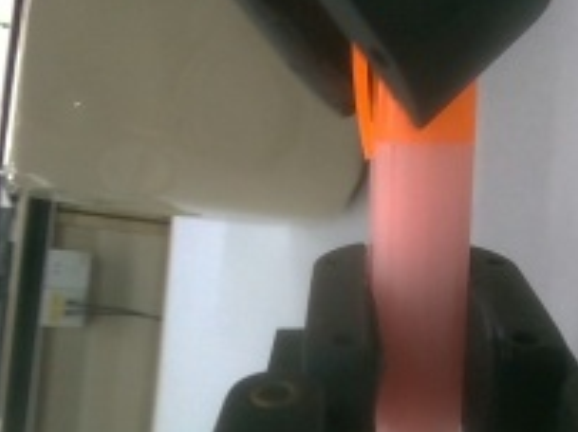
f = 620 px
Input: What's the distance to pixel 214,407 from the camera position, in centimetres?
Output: 32.9 cm.
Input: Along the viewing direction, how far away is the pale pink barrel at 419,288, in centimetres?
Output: 8.2 cm.
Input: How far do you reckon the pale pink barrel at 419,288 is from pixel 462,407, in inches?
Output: 0.8 in.
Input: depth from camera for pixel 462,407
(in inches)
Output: 3.4 in.
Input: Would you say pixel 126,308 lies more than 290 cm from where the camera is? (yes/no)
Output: No.
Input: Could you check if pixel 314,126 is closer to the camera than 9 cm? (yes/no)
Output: No.
